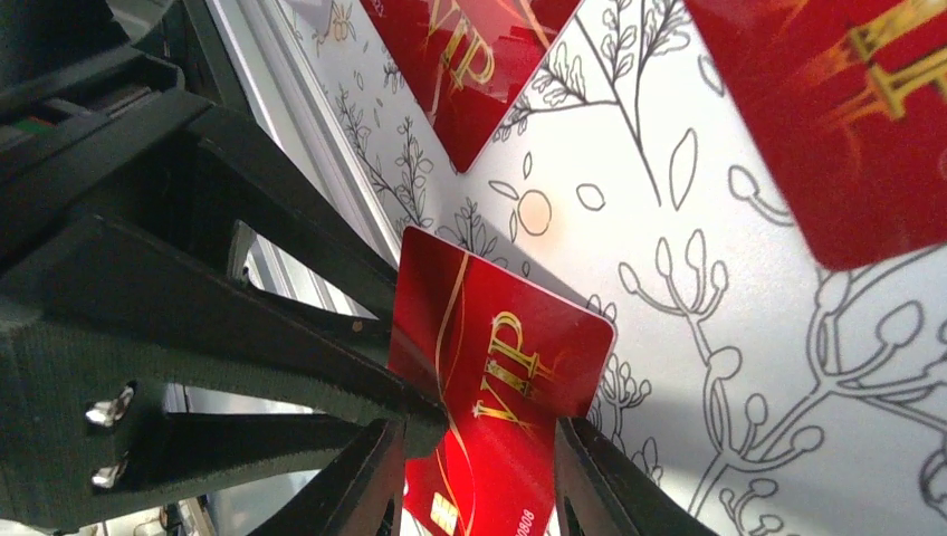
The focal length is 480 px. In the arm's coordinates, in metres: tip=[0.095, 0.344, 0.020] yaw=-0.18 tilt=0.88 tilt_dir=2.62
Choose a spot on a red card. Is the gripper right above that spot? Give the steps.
Red card: pixel (498, 345)
Where the gripper would land: (523, 425)
Gap right in the picture ≈ -0.006 m
Gap up in the picture ≈ 0.016 m
Picture right, in the arm's axes = (cos(yaw), sin(yaw)) = (cos(-0.18), sin(-0.18)) = (0.984, -0.179)
Picture up, in the arm's axes = (-sin(yaw), cos(yaw)) = (0.179, 0.984)
Move = gap right × picture right + gap up × picture up = -0.006 × (0.984, -0.179) + 0.016 × (0.179, 0.984) = (-0.003, 0.017) m
New position = tip + move = (0.095, 0.344) + (-0.003, 0.017) = (0.092, 0.361) m
Distance to move = √((-0.003)² + 0.017²) = 0.017 m
Lined up (within 0.02 m)? 0.017 < 0.02, so yes
